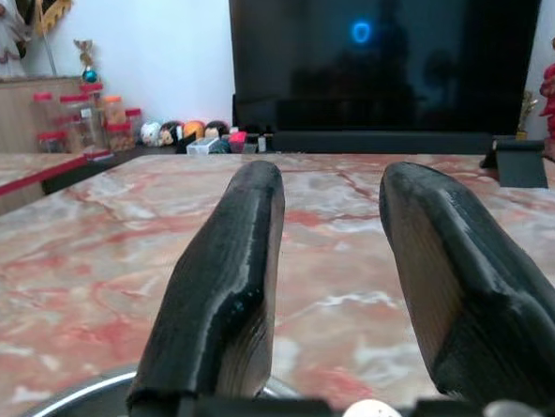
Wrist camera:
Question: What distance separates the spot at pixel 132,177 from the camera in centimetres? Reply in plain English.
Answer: I'd estimate 88.4 cm.

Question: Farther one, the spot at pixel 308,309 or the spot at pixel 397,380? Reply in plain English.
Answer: That would be the spot at pixel 308,309.

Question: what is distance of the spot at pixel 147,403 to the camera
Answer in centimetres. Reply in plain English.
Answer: It's roughly 6.4 cm from the lens.

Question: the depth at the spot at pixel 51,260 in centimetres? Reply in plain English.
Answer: Maybe 47.0 cm.

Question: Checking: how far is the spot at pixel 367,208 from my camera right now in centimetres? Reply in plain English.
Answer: I'd say 55.9 cm.

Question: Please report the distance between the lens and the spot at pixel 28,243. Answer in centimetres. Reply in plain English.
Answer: The camera is 51.9 cm from the spot at pixel 28,243.

